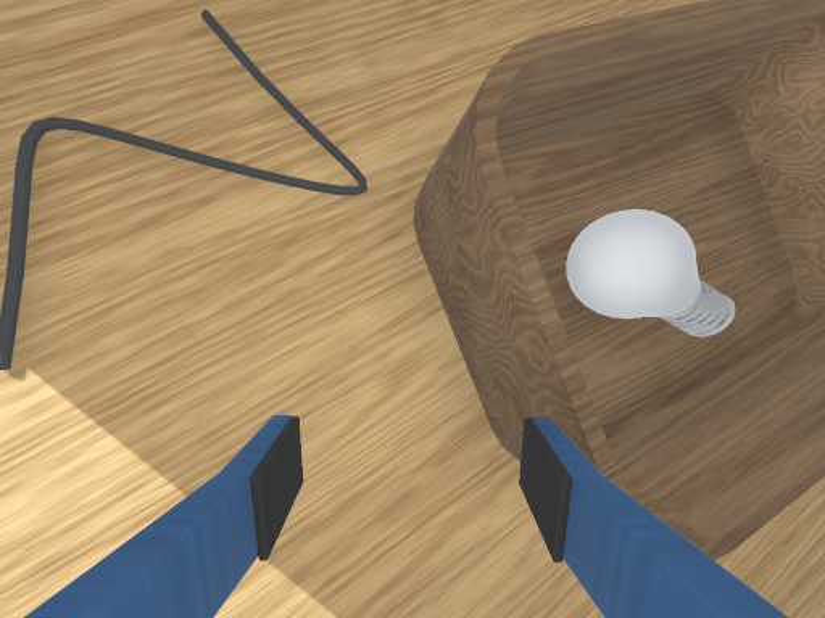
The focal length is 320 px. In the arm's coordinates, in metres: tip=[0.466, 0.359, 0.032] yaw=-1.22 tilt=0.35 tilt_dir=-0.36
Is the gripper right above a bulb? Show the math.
Bulb: at (645, 272)
Where the gripper would land: (384, 407)
Error right in the image ≈ 0.104 m
Error up in the image ≈ 0.062 m
Image right, in the arm's axes = (cos(yaw), sin(yaw)) = (cos(-1.22), sin(-1.22)) = (0.344, -0.939)
Image up, in the arm's axes = (-sin(yaw), cos(yaw)) = (0.939, 0.344)
Move = error right × image right + error up × image up = 0.104 × (0.344, -0.939) + 0.062 × (0.939, 0.344) = (0.094, -0.076) m
Goal = tip + move = (0.466, 0.359) + (0.094, -0.076) = (0.560, 0.283) m
Length of the move = √(0.094² + (-0.076)²) = 0.121 m
Lined up (within 0.02 m)? 0.121 ≥ 0.02, so no
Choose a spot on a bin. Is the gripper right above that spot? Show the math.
Bin: at (684, 161)
Where the gripper would land: (384, 407)
Error right in the image ≈ 0.195 m
Error up in the image ≈ 0.148 m
Image right, in the arm's axes = (cos(yaw), sin(yaw)) = (cos(-1.22), sin(-1.22)) = (0.344, -0.939)
Image up, in the arm's axes = (-sin(yaw), cos(yaw)) = (0.939, 0.344)
Move = error right × image right + error up × image up = 0.195 × (0.344, -0.939) + 0.148 × (0.939, 0.344) = (0.206, -0.132) m
Goal = tip + move = (0.466, 0.359) + (0.206, -0.132) = (0.672, 0.227) m
Length of the move = √(0.206² + (-0.132)²) = 0.245 m
Lined up (within 0.02 m)? 0.245 ≥ 0.02, so no
